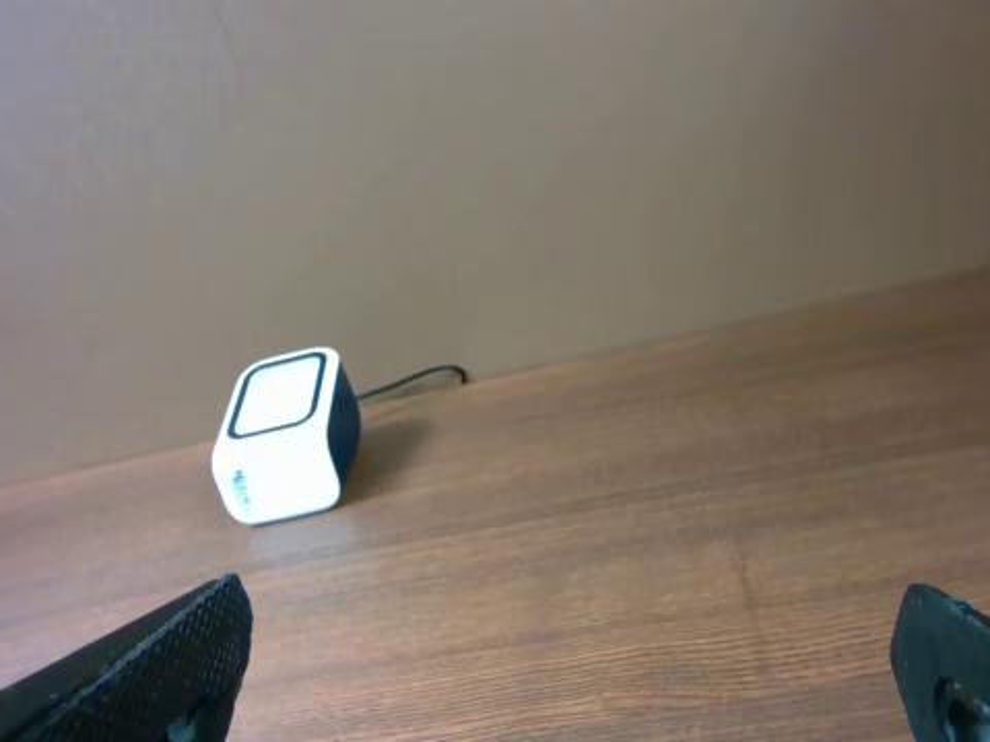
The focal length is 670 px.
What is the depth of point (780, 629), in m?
0.310
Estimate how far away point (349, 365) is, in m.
0.637
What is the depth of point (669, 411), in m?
0.514
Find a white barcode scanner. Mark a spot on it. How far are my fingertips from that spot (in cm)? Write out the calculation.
Where the fingertips would meet: pixel (570, 614), depth ~ 9.5 cm
White barcode scanner: pixel (291, 429), depth ~ 48.6 cm
Ahead = object depth - fingertip depth = 48.6 - 9.5 = 39.1 cm
Right of the fingertips ~ -20.3 cm
Down from the fingertips ~ 1.0 cm
Straight-line distance = sqrt(ahead**2 + right**2 + down**2) = sqrt(39.1**2 + (-20.3)**2 + 1.0**2) = 44.1 cm
